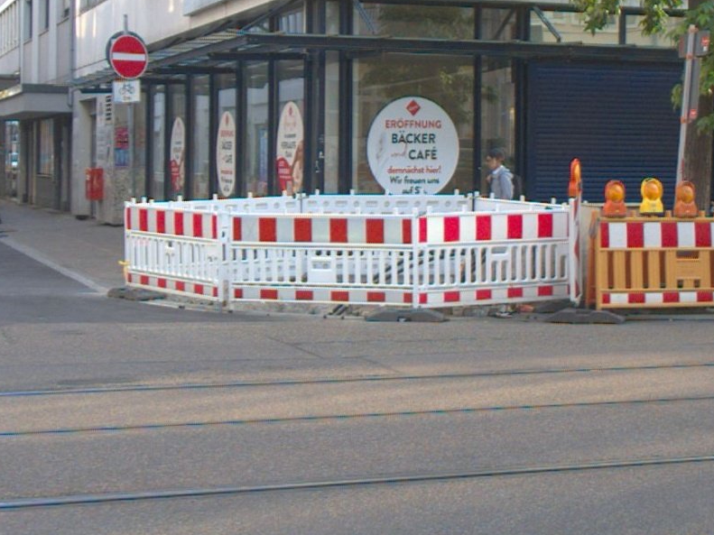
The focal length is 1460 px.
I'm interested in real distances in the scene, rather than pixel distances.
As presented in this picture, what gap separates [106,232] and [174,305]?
48.9 feet

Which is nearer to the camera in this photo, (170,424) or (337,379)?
(170,424)

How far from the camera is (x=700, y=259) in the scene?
15.7 m

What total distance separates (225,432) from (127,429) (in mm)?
597

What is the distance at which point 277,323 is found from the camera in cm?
1476

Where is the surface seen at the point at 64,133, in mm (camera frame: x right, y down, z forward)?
(-8230, -3603, 40671)

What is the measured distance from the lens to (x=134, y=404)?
30.5ft

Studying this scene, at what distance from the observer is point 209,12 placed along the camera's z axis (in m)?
24.2

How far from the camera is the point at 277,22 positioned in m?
22.2

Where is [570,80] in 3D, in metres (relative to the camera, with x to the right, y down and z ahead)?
(3.15, -2.63, 21.52)

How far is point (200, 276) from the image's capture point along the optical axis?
639 inches

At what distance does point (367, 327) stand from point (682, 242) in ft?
12.2

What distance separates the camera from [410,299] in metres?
15.4

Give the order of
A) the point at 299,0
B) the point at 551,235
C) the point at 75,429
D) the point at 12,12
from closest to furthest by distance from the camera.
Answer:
1. the point at 75,429
2. the point at 551,235
3. the point at 299,0
4. the point at 12,12

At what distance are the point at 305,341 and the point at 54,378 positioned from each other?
2.95m

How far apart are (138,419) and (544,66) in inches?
540

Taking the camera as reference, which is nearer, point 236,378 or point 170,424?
point 170,424

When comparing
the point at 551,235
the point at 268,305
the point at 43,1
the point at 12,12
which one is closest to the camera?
the point at 551,235

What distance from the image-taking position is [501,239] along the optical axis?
51.6 ft

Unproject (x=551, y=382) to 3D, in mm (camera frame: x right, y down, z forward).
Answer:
(1362, 765, 10366)

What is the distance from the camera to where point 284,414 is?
9152 mm

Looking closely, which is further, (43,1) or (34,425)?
(43,1)

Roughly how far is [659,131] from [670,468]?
15.1m
